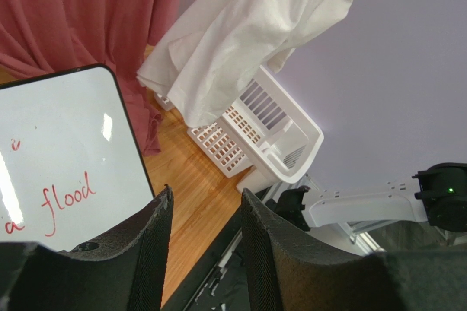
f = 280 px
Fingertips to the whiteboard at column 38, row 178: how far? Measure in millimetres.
282 mm
